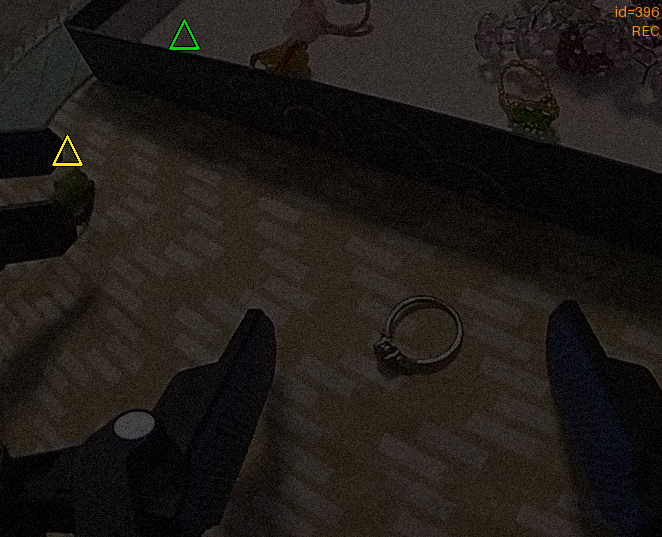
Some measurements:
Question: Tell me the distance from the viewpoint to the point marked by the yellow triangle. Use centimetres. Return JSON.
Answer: {"estimate_cm": 21.5}

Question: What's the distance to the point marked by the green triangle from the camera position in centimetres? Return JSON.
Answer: {"estimate_cm": 23.4}

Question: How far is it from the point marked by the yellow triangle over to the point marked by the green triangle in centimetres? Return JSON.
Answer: {"estimate_cm": 7.6}

